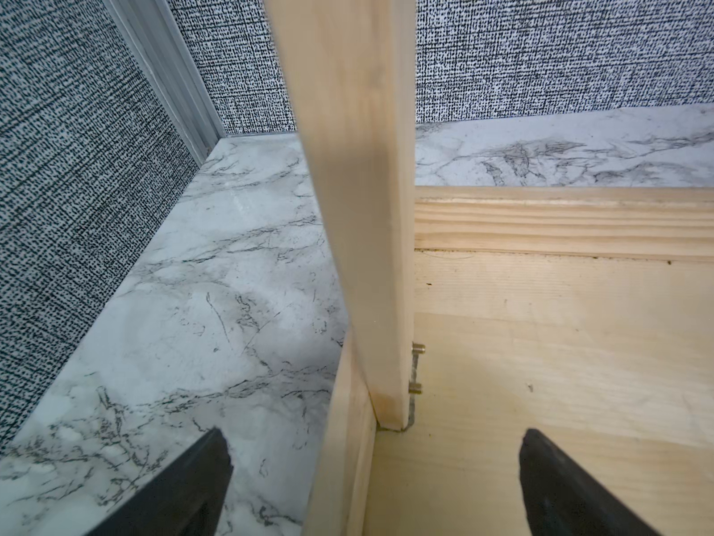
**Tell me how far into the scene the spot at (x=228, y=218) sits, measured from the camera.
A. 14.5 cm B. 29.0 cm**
B

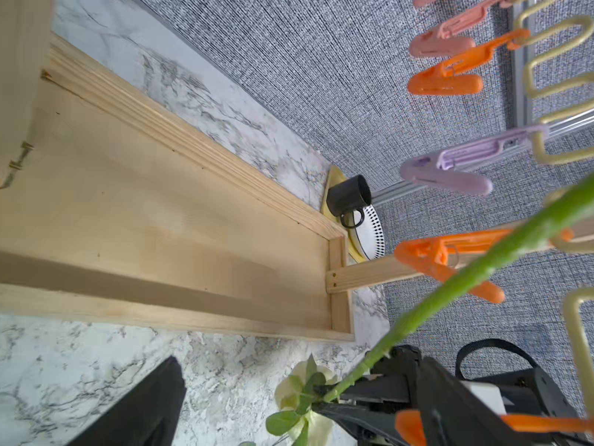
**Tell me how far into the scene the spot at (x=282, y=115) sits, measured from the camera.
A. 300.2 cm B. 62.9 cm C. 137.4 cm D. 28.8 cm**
B

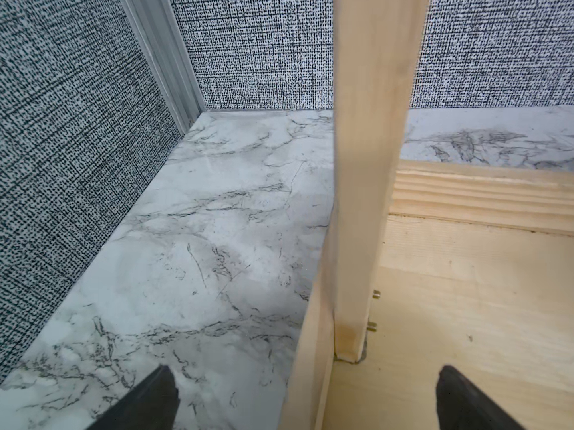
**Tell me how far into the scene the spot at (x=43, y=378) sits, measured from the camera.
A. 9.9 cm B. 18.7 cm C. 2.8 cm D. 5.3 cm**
B

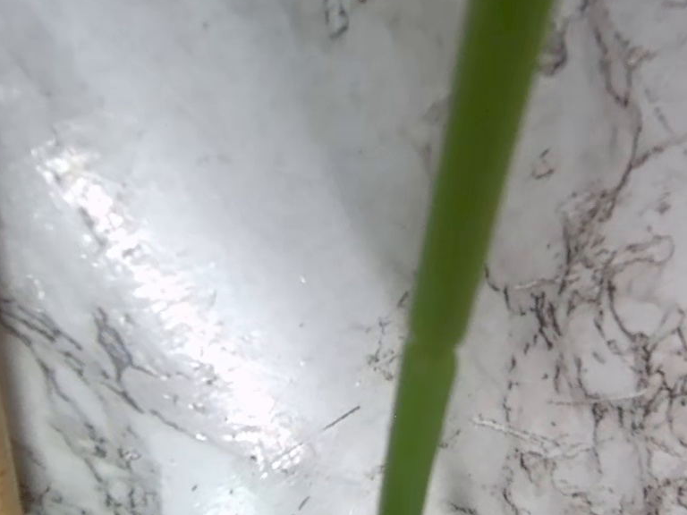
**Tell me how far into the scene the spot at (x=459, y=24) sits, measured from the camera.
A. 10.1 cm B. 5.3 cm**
A

